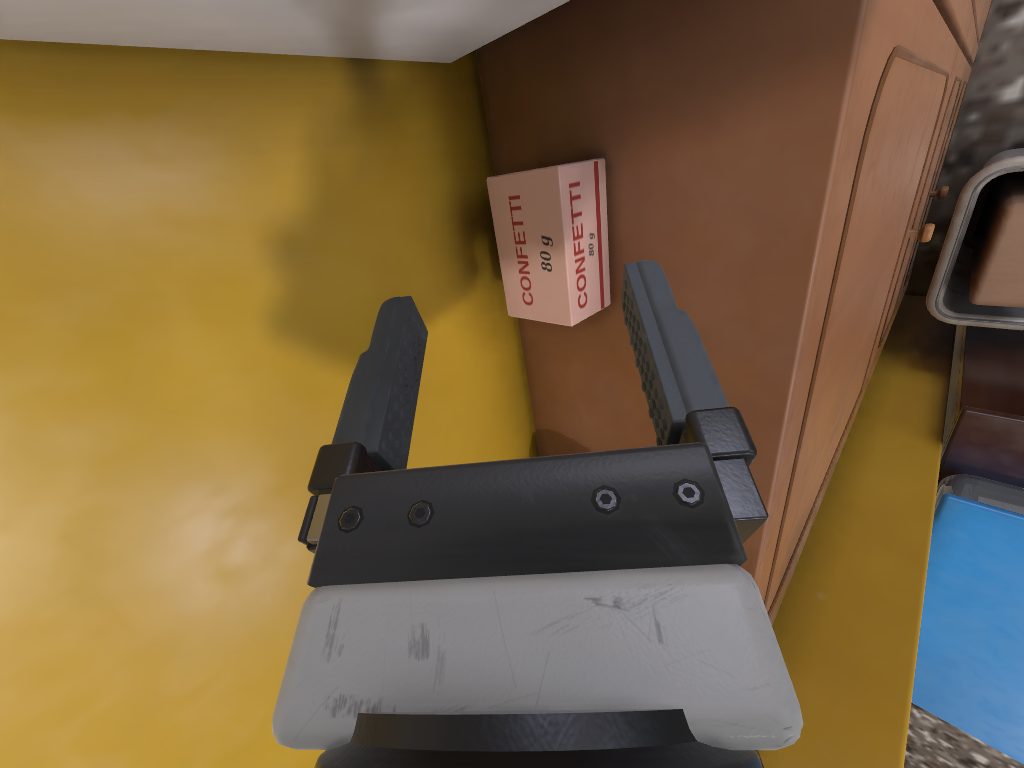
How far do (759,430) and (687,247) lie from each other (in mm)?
91

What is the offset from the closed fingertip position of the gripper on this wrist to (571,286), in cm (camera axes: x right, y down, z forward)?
(2.6, -1.9, 5.9)

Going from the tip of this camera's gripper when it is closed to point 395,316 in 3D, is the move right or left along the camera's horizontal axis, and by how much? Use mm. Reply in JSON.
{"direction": "left", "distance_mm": 37}

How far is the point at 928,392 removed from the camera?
73.5 cm

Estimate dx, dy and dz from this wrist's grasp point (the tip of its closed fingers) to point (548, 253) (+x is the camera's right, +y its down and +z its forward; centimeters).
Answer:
(1.5, -3.3, 5.7)

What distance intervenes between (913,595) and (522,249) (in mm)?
576

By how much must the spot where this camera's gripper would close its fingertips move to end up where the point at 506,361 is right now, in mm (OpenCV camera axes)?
(-6, 11, 150)

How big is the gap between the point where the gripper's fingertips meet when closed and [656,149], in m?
0.099

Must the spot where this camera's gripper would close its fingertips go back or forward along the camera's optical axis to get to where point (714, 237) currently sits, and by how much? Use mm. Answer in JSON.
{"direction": "forward", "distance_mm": 38}

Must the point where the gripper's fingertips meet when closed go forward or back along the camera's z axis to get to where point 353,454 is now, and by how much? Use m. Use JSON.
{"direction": "back", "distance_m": 0.039}

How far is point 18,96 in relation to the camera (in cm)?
11.3

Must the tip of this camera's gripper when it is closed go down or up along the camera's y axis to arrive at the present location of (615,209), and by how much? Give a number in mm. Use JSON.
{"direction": "up", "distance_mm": 56}

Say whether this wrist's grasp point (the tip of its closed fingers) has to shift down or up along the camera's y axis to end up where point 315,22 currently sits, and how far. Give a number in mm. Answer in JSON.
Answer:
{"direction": "up", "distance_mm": 78}

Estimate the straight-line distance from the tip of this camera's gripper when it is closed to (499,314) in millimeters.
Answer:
137

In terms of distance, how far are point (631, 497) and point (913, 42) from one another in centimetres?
29.7

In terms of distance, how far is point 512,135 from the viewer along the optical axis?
21.2cm

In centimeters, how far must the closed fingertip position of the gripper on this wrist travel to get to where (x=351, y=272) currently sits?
10.3

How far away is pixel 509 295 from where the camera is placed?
0.707 feet

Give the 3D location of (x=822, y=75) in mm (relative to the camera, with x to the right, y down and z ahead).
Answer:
(97, -96, 124)

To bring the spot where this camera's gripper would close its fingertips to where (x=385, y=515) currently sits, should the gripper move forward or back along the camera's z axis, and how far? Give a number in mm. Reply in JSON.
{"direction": "back", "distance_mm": 58}
